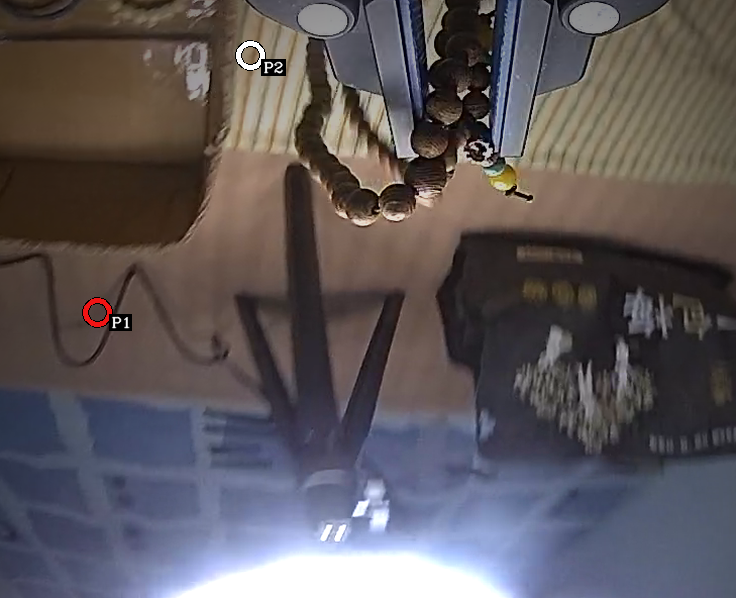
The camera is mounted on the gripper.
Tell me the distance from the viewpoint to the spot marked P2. 11.6 inches
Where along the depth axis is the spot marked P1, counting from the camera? 16.9 inches
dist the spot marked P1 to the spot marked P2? 9.2 inches
